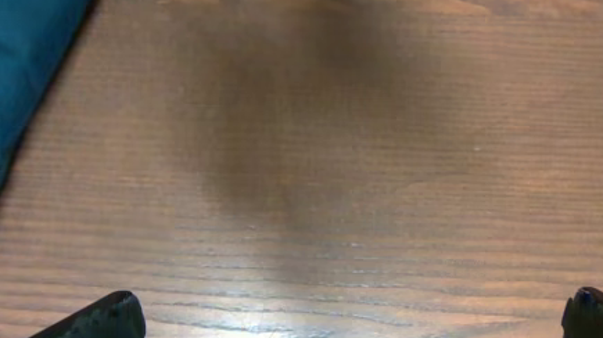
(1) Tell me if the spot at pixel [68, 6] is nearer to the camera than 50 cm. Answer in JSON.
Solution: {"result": true}
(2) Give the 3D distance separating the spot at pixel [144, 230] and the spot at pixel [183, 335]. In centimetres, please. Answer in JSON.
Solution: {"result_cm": 5.8}
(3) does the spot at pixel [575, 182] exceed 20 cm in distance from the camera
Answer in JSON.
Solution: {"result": true}
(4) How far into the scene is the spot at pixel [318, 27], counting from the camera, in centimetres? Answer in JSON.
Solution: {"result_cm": 25.9}
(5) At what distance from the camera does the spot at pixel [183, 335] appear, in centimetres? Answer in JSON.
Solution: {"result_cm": 24.3}
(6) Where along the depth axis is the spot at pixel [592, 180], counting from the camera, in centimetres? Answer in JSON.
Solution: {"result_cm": 25.0}
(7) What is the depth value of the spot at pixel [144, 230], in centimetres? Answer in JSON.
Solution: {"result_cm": 24.8}
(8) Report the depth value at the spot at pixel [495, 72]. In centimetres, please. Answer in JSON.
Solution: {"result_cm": 25.6}
